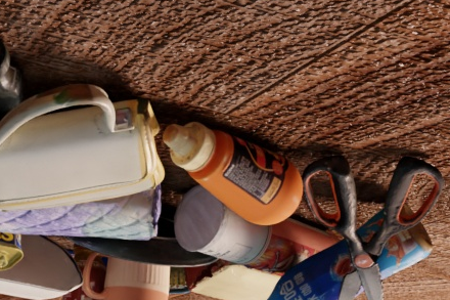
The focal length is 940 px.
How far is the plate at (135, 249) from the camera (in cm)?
103.6
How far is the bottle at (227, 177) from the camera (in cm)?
82.6
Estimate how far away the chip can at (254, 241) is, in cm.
102.9
